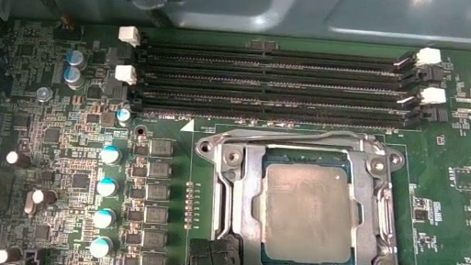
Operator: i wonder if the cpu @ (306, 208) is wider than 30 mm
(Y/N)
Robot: Y.
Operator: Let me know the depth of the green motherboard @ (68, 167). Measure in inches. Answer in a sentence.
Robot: From the viewpoint of this photo, the green motherboard @ (68, 167) is 7 in away.
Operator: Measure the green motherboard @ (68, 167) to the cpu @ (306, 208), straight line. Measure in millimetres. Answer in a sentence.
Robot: The actual distance between the green motherboard @ (68, 167) and the cpu @ (306, 208) is close to 112 mm.
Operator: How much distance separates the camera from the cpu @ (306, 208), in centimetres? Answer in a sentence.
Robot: The cpu @ (306, 208) is at a depth of 16 cm.
